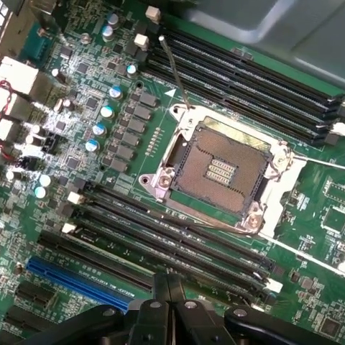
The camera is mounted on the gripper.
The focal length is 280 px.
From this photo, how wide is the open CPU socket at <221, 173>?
8.7 cm
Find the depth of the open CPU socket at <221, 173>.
20.6 cm
